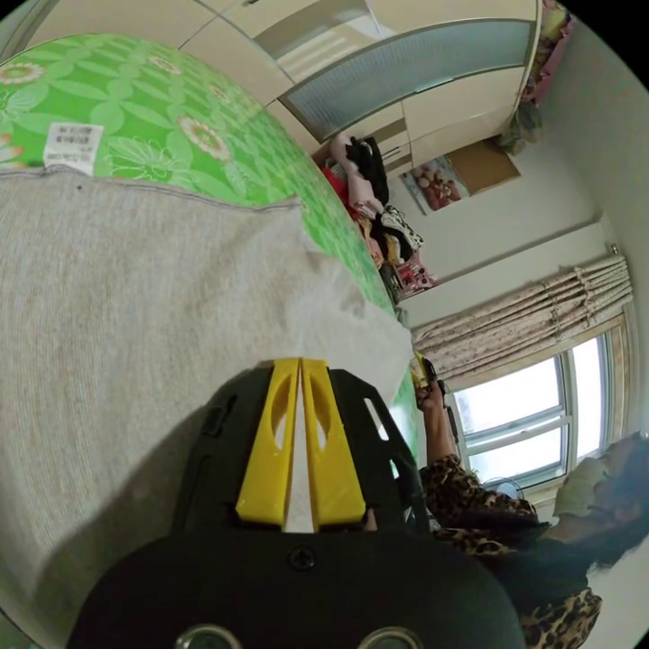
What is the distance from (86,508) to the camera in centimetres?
5.5

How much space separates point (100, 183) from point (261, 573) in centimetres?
21.7

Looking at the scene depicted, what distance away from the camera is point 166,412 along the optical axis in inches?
4.56

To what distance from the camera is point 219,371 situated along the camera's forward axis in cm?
16.2

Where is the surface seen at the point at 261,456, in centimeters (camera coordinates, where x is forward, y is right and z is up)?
(6.9, -1.9, -4.0)

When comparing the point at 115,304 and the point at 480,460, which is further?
the point at 480,460

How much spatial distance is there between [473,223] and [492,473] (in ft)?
10.737

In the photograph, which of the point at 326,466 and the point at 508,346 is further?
the point at 508,346

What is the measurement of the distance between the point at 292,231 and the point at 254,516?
33.6 cm

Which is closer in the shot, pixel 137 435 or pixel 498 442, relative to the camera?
pixel 137 435

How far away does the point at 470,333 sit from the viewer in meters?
2.470

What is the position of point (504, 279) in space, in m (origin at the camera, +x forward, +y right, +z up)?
(2.423, 1.974, 0.552)

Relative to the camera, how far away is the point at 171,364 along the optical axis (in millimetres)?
130

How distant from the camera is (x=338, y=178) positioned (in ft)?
5.057

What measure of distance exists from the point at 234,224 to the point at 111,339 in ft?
0.558

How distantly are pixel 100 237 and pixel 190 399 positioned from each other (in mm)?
114

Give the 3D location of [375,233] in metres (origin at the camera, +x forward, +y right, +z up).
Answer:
(2.343, 0.487, 0.867)

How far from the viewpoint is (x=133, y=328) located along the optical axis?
0.114m

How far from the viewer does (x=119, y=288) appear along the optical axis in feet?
0.368

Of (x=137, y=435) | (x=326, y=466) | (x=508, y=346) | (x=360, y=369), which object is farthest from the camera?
(x=508, y=346)

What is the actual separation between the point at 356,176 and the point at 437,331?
1.821m

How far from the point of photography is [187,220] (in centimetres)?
17.8

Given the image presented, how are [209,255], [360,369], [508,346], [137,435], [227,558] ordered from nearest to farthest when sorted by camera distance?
[227,558]
[137,435]
[209,255]
[360,369]
[508,346]
